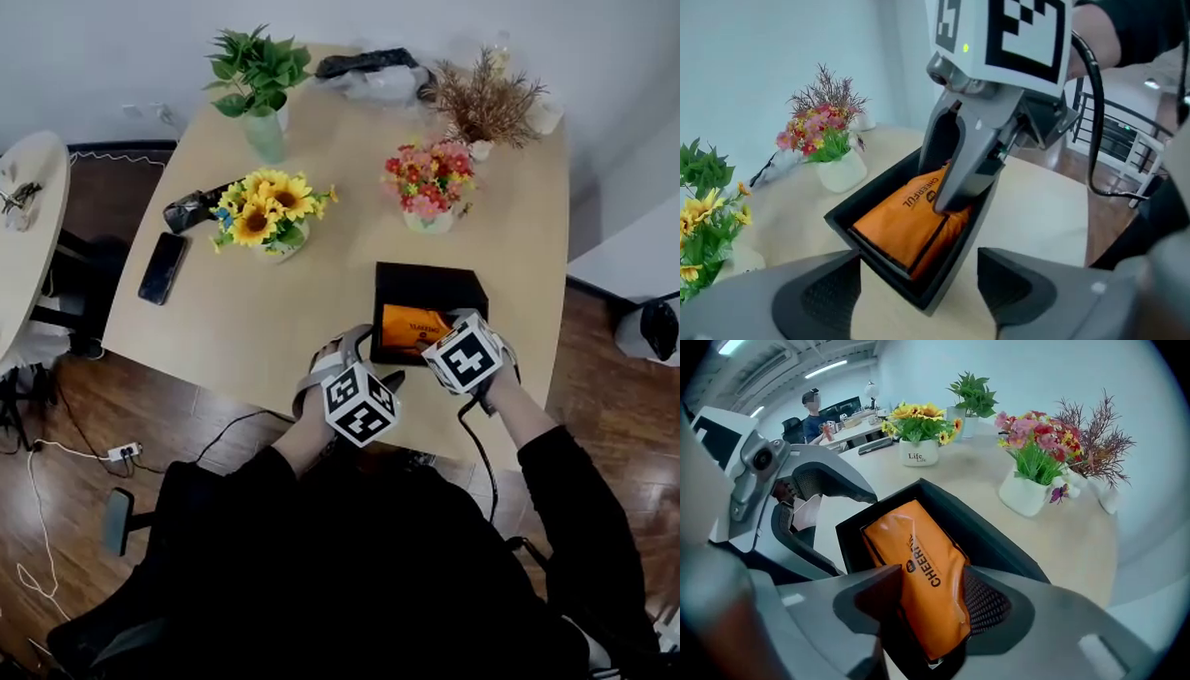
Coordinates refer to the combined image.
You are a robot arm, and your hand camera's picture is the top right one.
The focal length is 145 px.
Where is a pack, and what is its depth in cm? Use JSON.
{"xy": [901, 222], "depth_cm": 13.6}
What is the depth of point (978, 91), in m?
0.10
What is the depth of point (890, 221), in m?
0.14
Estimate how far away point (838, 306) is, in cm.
4.1
